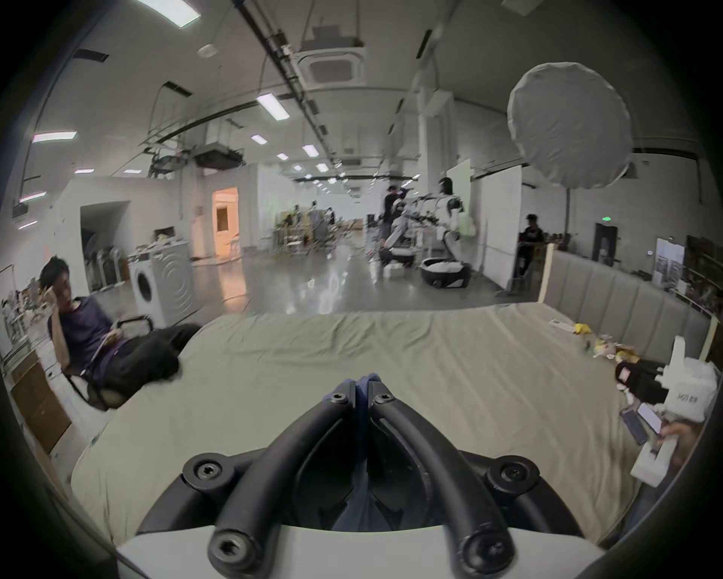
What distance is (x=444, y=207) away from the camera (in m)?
2.614

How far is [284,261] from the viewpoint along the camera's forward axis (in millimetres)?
4881

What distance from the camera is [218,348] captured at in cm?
71.8

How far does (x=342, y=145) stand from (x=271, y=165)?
2.554 metres

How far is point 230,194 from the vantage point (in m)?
5.733

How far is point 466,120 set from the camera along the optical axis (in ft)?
15.700

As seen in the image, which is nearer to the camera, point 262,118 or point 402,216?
point 402,216

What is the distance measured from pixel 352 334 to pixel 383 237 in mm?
3864

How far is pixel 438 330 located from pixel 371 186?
6796 millimetres

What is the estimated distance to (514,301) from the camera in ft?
7.613

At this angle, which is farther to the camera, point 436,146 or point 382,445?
point 436,146

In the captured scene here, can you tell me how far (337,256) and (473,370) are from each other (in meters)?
4.748

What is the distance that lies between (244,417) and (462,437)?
53.2cm

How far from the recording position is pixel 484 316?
964 millimetres

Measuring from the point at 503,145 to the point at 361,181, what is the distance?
527.1 cm

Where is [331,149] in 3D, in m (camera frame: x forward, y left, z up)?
(6.310, 1.036, 4.835)

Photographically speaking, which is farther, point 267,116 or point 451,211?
point 267,116

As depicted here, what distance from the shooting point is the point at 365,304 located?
251.2 cm

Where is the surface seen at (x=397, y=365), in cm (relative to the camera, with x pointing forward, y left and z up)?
(65.9, -11.5, -24.1)

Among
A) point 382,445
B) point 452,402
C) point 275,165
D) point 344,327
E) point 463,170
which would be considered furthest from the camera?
point 275,165

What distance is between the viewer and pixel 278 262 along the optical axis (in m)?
4.804

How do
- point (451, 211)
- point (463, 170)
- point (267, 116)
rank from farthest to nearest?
point (267, 116)
point (463, 170)
point (451, 211)

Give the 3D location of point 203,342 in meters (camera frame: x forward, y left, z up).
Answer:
(0.745, 0.679, -0.225)
